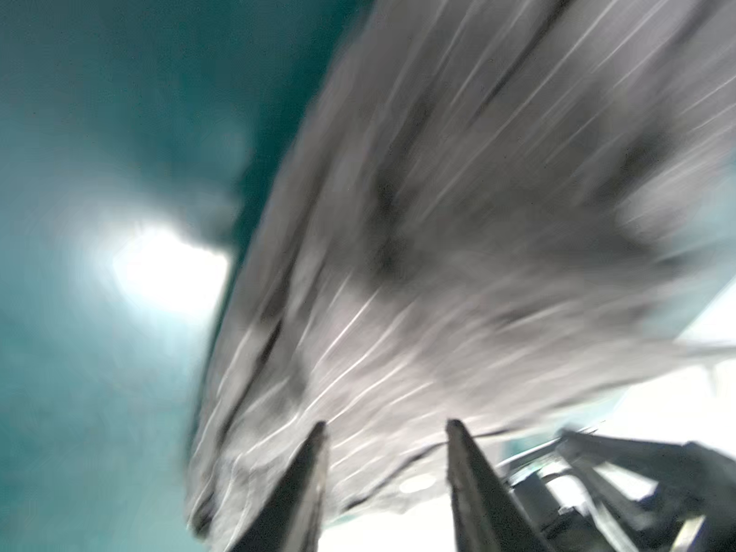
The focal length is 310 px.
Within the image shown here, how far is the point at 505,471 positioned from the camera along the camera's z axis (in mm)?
432

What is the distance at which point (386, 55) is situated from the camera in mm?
85

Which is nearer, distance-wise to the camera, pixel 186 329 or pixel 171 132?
pixel 171 132

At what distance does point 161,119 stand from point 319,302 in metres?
0.07

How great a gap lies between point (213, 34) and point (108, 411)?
123mm

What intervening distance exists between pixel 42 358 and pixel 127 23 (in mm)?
93

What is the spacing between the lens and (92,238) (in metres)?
0.09

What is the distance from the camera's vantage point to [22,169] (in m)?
0.07

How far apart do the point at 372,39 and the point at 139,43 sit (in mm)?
54

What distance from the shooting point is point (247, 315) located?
116mm

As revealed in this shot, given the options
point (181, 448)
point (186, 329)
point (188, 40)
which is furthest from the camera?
point (181, 448)

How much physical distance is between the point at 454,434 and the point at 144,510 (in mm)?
164

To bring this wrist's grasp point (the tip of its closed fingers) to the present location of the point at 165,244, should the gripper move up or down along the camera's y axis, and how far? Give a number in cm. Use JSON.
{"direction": "up", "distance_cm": 5.8}

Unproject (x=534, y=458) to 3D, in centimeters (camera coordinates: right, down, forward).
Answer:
(25.6, 26.1, 45.9)

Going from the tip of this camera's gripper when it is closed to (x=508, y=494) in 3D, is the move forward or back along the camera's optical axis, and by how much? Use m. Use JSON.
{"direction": "back", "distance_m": 0.026}

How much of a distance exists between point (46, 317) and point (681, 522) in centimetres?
31.6

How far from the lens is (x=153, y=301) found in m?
0.10

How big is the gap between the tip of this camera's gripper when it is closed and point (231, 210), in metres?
0.08

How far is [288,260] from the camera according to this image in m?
0.11

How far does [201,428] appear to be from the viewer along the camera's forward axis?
14.2 cm

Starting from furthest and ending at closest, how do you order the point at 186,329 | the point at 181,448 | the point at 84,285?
the point at 181,448 → the point at 186,329 → the point at 84,285

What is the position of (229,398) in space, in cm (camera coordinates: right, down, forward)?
(-5.8, 4.8, 13.6)

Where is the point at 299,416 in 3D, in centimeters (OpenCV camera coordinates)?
(-3.2, 6.3, 15.3)

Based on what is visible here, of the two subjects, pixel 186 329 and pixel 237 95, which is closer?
pixel 237 95

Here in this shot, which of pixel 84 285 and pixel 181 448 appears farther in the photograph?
pixel 181 448

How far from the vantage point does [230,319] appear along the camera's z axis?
11.5 centimetres

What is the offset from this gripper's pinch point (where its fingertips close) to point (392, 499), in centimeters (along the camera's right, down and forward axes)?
(1.6, 12.9, 17.2)
